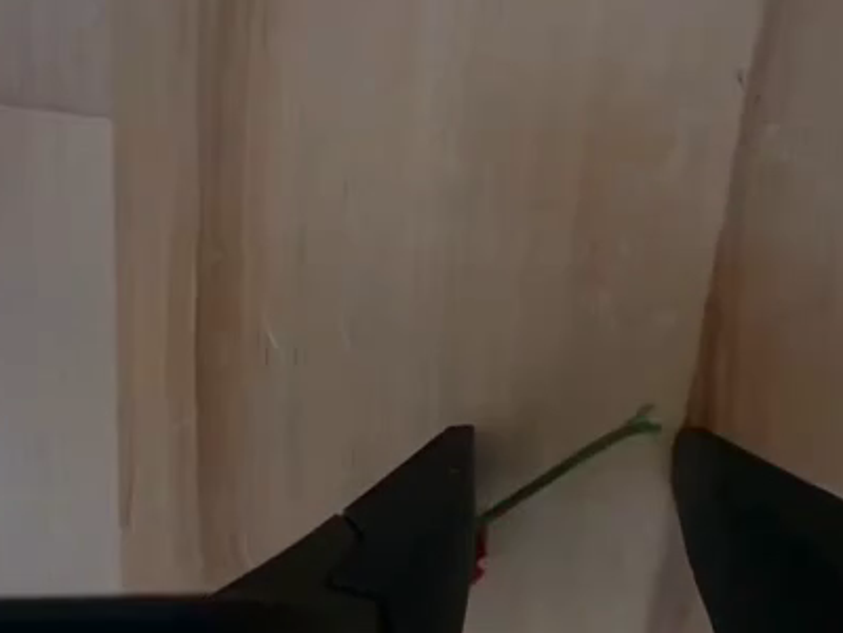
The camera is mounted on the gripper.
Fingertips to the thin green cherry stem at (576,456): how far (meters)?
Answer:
0.003 meters
